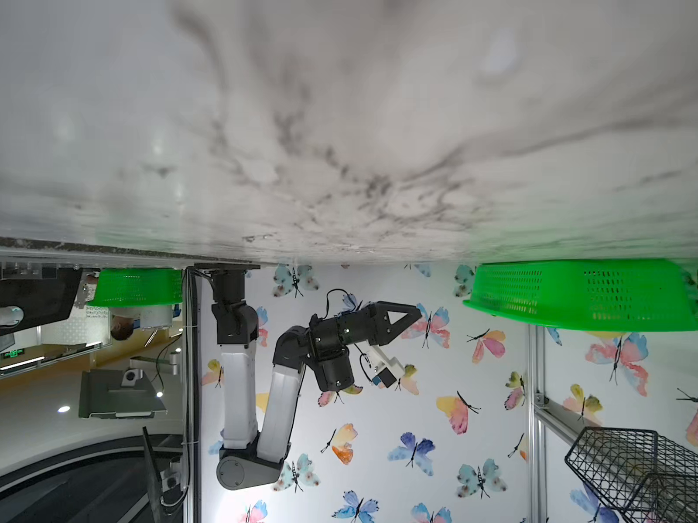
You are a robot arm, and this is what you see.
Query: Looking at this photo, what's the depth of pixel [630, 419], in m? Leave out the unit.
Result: 0.57
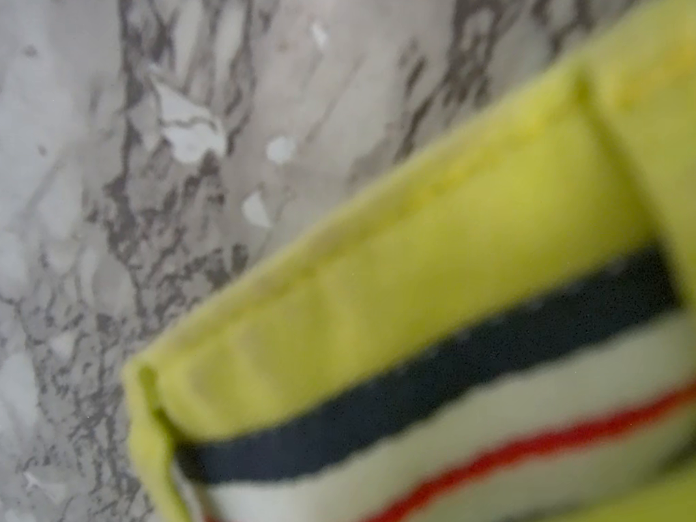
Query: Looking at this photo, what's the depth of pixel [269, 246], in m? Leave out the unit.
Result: 0.07
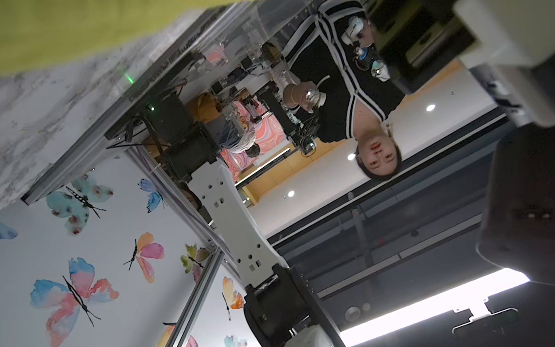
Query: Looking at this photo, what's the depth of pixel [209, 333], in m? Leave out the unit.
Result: 0.78
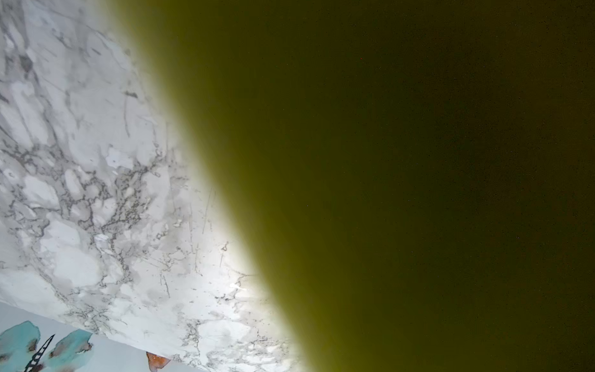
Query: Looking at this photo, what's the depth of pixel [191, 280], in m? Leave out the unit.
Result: 0.13
